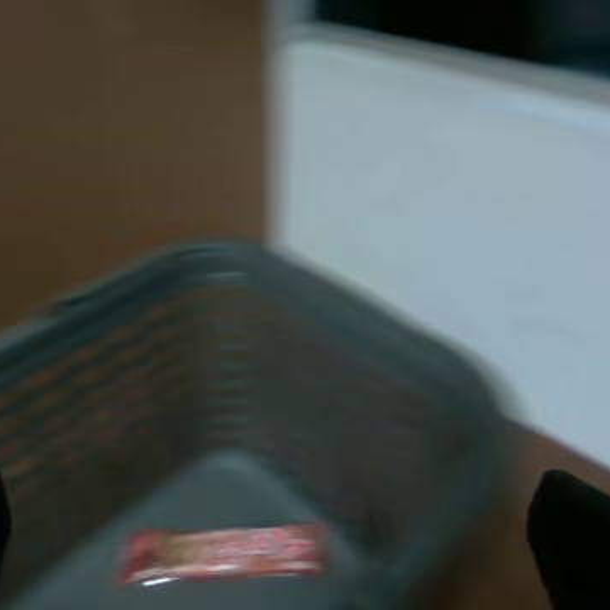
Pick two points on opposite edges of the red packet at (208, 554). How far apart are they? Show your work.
True size ≈ 17.8 cm
Edge pixels: (125, 558), (321, 549)
Size in pixels = √((321 - 125)² + (558 - 549)²) = 196 px
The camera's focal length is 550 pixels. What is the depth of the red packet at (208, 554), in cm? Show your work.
Depth = focal length × true size / size in pixels = 550 × 17.8 / 196 = 49.9 cm
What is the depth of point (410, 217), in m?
0.631
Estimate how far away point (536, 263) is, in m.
0.555
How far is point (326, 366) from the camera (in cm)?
42.6
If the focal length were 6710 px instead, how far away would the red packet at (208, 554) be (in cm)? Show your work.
Depth = focal length × true size / size in pixels = 6710 × 17.8 / 196 = 609.4 cm
